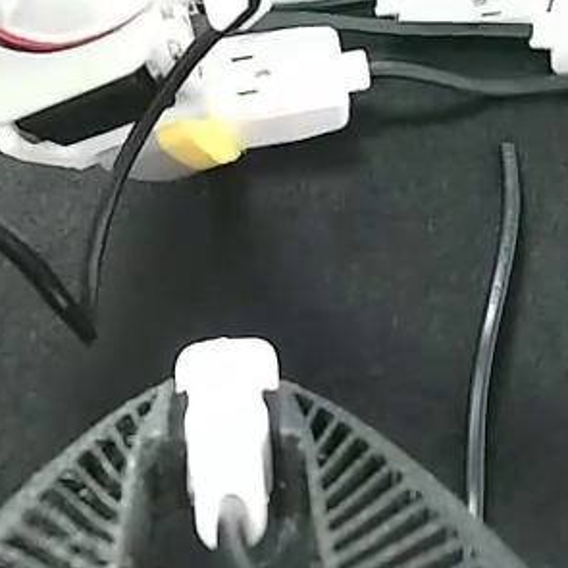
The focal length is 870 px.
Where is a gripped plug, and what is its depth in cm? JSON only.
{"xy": [226, 436], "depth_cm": 12.5}
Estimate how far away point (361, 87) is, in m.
0.259
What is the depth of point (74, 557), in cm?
9.7
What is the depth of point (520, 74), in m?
0.282
